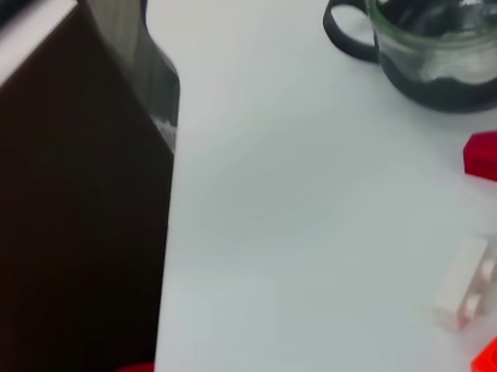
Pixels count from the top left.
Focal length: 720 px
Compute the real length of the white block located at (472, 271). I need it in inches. 1.3 inches.
